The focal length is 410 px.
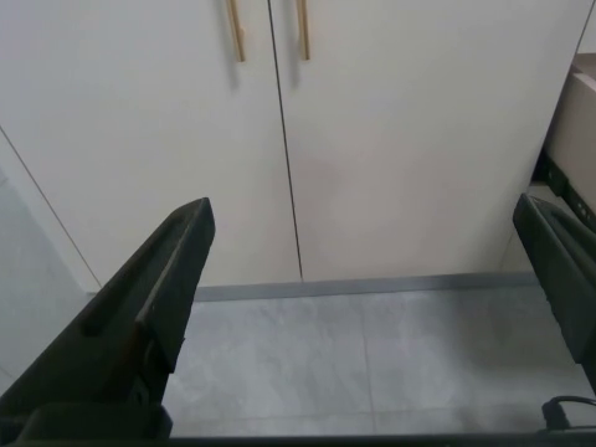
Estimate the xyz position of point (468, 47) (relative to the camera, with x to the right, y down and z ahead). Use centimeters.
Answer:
(23.1, -23.7, 51.7)

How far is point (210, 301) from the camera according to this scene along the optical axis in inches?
37.69

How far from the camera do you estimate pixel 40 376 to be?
7.0 centimetres

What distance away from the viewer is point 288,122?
599mm

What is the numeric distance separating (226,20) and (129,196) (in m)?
0.337

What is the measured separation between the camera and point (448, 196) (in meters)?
0.686

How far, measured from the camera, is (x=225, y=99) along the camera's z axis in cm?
57.7

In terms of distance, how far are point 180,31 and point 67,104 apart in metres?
0.200

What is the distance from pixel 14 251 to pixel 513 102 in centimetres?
80.8

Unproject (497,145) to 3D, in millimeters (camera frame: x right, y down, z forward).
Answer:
(323, -126, 616)

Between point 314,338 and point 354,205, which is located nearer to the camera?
point 354,205

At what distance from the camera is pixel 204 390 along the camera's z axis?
0.816 meters

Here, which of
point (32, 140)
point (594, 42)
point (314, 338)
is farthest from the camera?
point (314, 338)

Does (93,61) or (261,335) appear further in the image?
(261,335)

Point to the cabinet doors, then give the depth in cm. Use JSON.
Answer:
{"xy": [312, 124], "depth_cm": 60.1}

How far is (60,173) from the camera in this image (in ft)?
2.165

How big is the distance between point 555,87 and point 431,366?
56.4 cm

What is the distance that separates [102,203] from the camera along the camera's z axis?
0.701 metres
